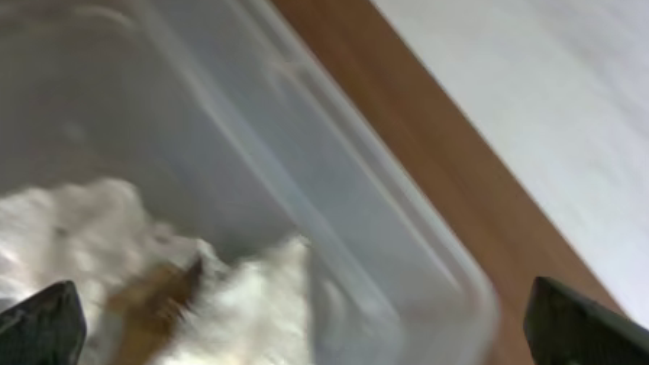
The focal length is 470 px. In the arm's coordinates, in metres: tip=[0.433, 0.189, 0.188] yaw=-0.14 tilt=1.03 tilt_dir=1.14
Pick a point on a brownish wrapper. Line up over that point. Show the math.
Brownish wrapper: pixel (157, 294)
Going straight down, the gripper lands at: (153, 358)
Gap right in the image ~ -0.003 m
Gap up in the image ~ 0.031 m
Image right, in the arm's axes = (cos(yaw), sin(yaw)) = (cos(-0.14), sin(-0.14)) = (0.990, -0.140)
Image up, in the arm's axes = (-sin(yaw), cos(yaw)) = (0.140, 0.990)
Move = gap right * image right + gap up * image up = -0.003 * (0.990, -0.140) + 0.031 * (0.140, 0.990) = (0.001, 0.031) m
New position = tip + move = (0.433, 0.189) + (0.001, 0.031) = (0.434, 0.220) m
Distance to move = sqrt(0.001**2 + 0.031**2) = 0.031 m
Already lined up (within 0.02 m)? 0.031 >= 0.02, so no
